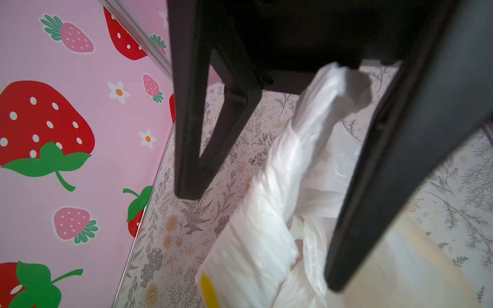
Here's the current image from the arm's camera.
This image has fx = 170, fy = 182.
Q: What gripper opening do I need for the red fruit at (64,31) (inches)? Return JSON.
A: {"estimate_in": 2.1}
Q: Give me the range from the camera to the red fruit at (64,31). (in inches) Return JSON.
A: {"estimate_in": 16.4}
